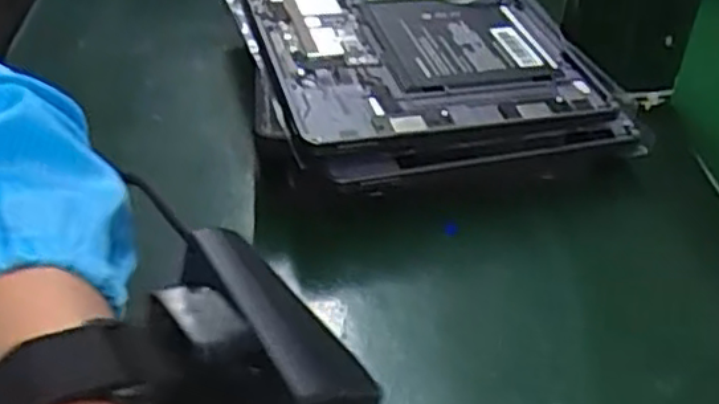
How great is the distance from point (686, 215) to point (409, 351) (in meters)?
0.167

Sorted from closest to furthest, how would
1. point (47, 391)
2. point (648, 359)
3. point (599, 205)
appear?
point (47, 391) → point (648, 359) → point (599, 205)

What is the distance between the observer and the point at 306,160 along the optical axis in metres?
0.381

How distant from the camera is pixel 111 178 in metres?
0.278

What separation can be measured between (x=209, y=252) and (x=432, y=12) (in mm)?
293

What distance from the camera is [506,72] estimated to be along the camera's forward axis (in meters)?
0.435

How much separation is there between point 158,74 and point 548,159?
0.776ft

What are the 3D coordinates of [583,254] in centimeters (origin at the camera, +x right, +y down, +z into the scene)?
(10.8, 2.5, 39.2)

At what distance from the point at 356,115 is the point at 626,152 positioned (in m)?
0.141

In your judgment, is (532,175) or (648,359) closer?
(648,359)

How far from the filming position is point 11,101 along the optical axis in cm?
26.3

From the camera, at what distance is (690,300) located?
0.363 metres

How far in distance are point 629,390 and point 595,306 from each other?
4.4cm

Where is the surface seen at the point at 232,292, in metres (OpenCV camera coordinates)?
(-0.034, 0.024, 0.227)

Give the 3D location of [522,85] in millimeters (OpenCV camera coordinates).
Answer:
(86, -62, 427)

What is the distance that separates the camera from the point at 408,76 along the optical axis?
0.429 metres

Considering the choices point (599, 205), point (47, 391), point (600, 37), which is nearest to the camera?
point (47, 391)

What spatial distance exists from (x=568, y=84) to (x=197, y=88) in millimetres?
215

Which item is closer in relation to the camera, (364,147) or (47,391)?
(47,391)

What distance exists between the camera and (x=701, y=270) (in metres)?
0.377

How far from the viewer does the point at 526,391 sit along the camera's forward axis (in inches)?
13.13

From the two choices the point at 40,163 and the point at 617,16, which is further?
the point at 617,16

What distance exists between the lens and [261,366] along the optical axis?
20.7cm
